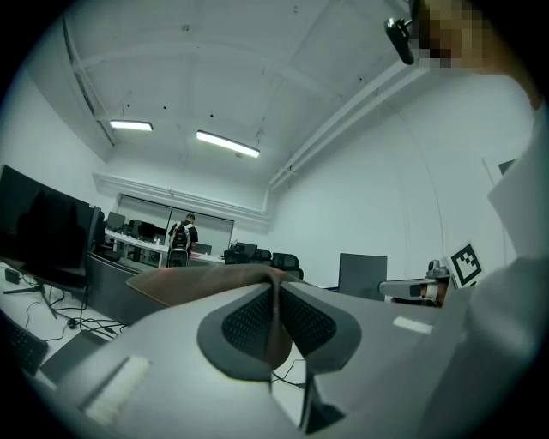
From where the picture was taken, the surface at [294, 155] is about 86.1 in away.
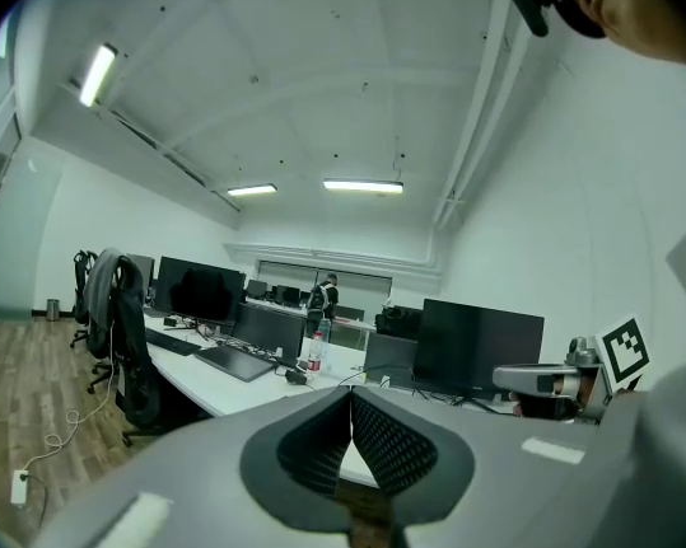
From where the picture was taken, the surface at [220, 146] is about 115.7 in away.
